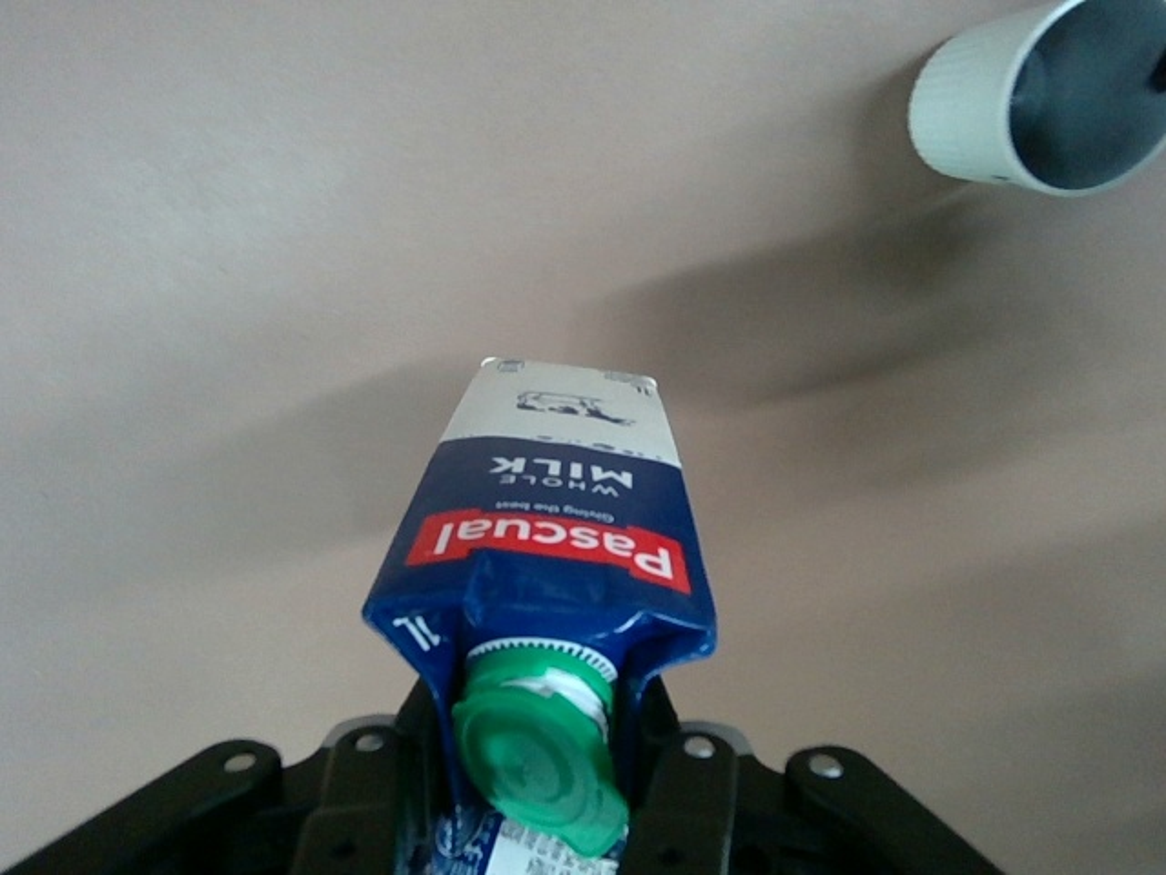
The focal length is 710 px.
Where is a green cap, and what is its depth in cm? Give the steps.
Pixel: (532, 748)
Opposite edges: (524, 648), (549, 834)
Apparent size = √((549 - 524)² + (834 - 648)²) = 188 px
Actual size ≈ 3.4 cm
Depth = focal length × actual size / apparent size = 710 × 3.4 / 188 = 12.8 cm
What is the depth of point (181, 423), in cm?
44.5
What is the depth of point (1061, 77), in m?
0.348
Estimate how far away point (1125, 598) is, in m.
0.529
